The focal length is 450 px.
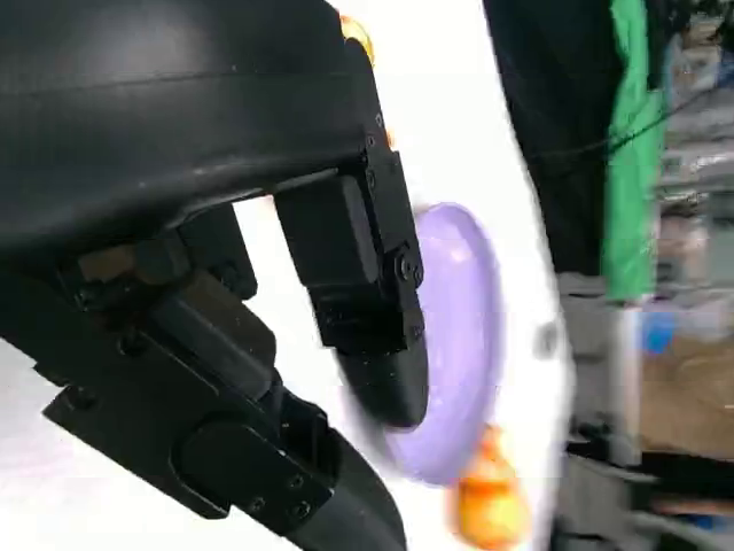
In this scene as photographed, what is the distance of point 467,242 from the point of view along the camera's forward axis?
362mm

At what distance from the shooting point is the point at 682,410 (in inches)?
45.47

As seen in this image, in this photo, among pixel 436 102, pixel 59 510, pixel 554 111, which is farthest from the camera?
pixel 554 111

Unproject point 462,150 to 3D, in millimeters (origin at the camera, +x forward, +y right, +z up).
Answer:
(404, 80, 113)

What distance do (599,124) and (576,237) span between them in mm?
222

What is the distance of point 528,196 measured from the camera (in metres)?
0.573

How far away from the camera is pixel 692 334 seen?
1.238 metres

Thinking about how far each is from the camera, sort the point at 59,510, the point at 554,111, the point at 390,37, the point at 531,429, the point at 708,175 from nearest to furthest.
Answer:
the point at 59,510, the point at 390,37, the point at 531,429, the point at 554,111, the point at 708,175

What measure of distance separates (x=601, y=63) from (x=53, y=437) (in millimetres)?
727

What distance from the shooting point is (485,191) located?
45.1 cm

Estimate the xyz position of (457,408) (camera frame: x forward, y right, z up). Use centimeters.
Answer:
(37.6, 7.0, -10.9)

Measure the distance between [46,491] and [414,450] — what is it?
0.770ft

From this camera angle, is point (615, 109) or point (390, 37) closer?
point (390, 37)

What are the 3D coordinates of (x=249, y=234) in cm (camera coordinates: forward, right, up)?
(20.4, -5.6, 1.9)

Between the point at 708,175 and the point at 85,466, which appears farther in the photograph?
the point at 708,175

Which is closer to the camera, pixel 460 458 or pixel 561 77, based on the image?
pixel 460 458

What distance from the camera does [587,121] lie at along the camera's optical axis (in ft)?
2.229

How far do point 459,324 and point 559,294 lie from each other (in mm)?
646

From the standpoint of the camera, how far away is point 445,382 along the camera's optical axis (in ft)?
1.205

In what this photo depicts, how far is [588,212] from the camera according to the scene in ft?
2.581

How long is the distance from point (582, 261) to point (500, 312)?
0.547 metres

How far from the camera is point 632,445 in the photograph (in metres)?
1.208

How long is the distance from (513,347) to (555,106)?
0.397m
